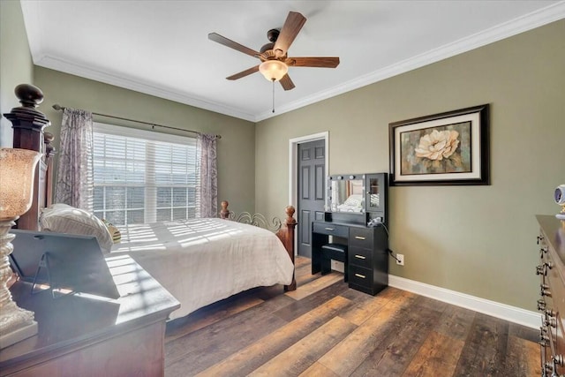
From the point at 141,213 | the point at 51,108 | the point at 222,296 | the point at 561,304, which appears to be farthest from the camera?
the point at 141,213

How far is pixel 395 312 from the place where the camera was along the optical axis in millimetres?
2414

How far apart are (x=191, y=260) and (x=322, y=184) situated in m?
2.49

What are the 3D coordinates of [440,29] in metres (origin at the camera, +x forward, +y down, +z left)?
(2.34, -1.52, -1.52)

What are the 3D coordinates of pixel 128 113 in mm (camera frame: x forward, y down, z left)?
(3506, -1078, 2212)

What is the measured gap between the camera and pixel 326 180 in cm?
379

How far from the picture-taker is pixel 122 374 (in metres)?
0.72

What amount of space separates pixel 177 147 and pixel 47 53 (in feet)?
5.80

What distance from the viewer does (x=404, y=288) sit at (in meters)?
2.93

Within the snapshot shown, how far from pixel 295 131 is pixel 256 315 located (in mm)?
3031

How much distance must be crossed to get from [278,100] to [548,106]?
3263 mm

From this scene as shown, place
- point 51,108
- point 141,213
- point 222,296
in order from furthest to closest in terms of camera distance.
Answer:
1. point 141,213
2. point 51,108
3. point 222,296

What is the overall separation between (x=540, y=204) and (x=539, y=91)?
38.9 inches

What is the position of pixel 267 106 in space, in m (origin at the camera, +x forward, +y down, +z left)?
(4.52, -1.52, 0.27)

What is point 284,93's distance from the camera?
3885 millimetres

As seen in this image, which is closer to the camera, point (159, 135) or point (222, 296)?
point (222, 296)

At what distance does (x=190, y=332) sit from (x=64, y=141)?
2724 millimetres

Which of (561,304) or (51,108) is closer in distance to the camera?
(561,304)

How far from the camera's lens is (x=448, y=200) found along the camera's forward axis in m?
2.64

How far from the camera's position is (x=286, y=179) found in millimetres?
4465

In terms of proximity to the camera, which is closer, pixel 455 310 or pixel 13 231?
pixel 13 231

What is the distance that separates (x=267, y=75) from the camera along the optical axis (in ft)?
7.46

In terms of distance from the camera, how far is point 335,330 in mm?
2092
